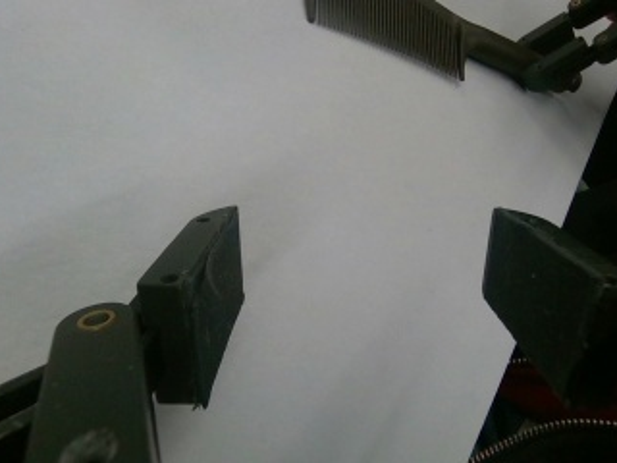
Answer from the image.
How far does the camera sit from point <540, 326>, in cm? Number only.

8.1

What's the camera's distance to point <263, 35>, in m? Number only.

0.195

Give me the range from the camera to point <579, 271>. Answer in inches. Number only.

2.8

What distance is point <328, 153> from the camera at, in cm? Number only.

18.8

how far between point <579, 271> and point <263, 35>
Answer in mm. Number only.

172

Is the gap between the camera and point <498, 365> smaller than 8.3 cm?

no

